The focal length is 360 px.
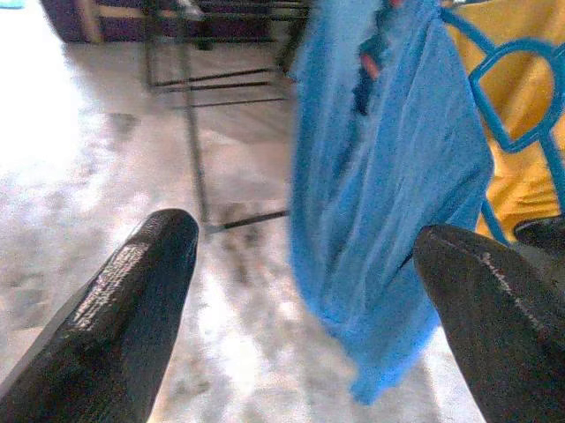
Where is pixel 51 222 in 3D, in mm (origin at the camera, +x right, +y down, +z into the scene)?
(-621, 34, 940)

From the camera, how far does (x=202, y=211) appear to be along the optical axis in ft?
3.06

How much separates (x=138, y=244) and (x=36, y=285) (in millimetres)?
942

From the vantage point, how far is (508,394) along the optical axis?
66 millimetres

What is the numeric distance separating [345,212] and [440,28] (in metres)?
0.28

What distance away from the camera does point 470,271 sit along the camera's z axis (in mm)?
78

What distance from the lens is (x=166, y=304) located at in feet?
0.25

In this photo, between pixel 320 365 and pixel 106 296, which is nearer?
pixel 106 296

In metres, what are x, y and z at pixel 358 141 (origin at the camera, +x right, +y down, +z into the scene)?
(0.101, -0.096, 0.505)

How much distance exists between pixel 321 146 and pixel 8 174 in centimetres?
97.2

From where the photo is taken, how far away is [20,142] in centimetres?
111.9

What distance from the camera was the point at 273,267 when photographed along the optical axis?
3.125 ft

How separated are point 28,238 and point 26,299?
0.18 meters

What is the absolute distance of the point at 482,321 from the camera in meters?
0.07

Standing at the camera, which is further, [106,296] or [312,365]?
[312,365]

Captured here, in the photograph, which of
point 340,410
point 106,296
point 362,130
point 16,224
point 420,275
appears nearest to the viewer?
point 106,296

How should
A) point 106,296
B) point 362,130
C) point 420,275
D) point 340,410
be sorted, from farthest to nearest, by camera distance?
point 340,410
point 362,130
point 420,275
point 106,296

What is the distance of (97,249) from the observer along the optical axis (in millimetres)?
907

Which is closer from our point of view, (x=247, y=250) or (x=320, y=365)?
(x=320, y=365)

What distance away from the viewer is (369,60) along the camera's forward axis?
17.77 inches

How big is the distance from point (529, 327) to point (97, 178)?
118.0 centimetres

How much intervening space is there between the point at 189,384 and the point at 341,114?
0.61 metres

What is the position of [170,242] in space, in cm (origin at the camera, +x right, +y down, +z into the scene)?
(-2.6, 0.8, 8.2)
